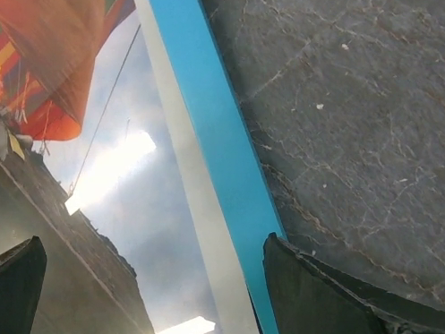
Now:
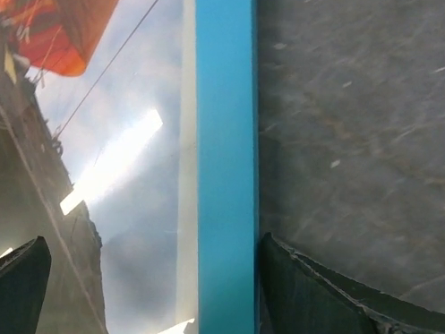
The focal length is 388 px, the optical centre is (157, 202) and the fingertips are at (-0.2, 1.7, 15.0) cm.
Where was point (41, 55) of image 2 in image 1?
[41, 129]
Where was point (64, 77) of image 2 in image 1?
[65, 141]
